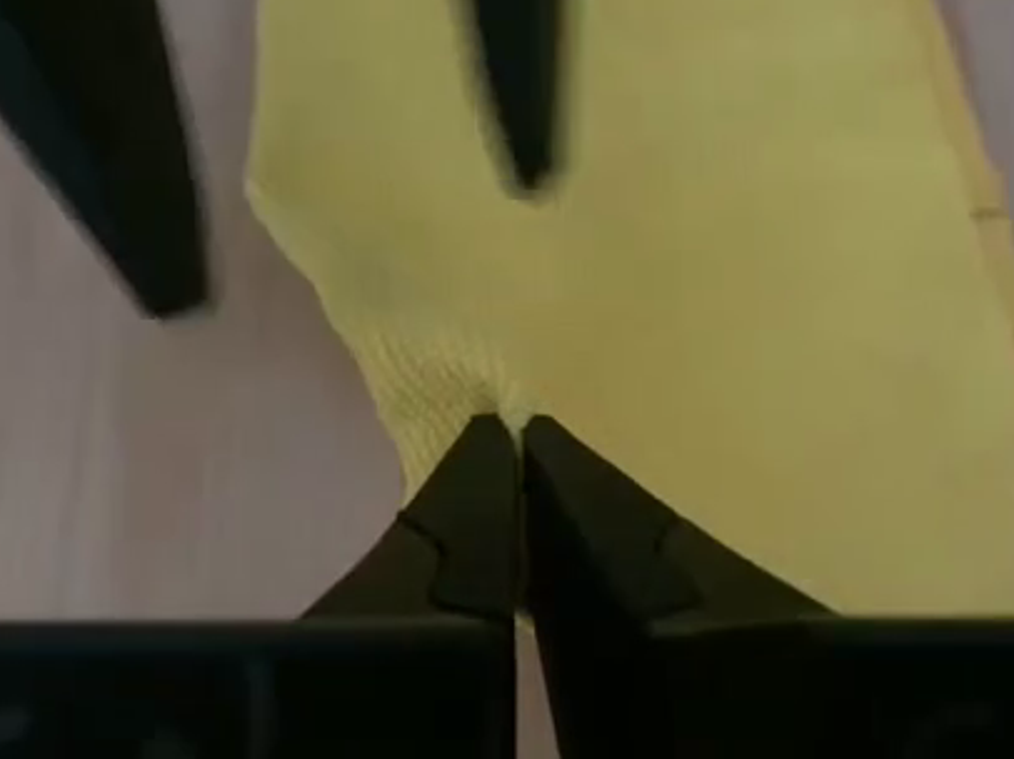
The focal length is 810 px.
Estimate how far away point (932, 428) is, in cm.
14.8
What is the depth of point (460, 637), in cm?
3.5
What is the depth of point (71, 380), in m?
0.179
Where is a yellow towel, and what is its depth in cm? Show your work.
Position in the image: (748, 305)
Edge pixels: (275, 237), (1010, 237)
Size in the image = 1010 − 275 = 735 px
Actual size ≈ 15.0 cm
Distance = focal length × actual size ÷ size in the image = 810 × 15.0 ÷ 735 = 16.5 cm
